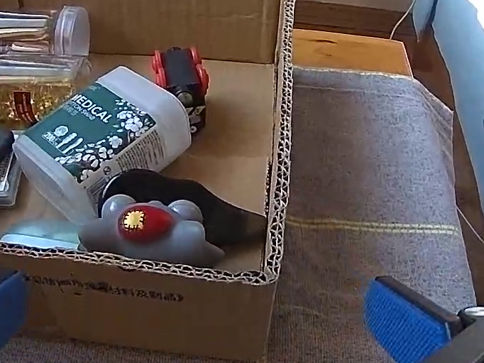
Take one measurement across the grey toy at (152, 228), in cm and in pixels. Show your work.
Physical size ≈ 2.4 cm
Edge pixels: (149, 259), (156, 201)
Size in the image = √((156 - 149)² + (259 - 201)²) = 58 px
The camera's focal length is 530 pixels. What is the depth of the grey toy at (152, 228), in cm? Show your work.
Distance = focal length · physical size / size in the image = 530 · 2.4 / 58 = 21.9 cm
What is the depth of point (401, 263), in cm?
28.7
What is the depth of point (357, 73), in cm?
42.1
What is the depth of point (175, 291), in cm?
20.2
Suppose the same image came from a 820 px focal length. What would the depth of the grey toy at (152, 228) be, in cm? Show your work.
Distance = focal length · physical size / size in the image = 820 · 2.4 / 58 = 33.9 cm
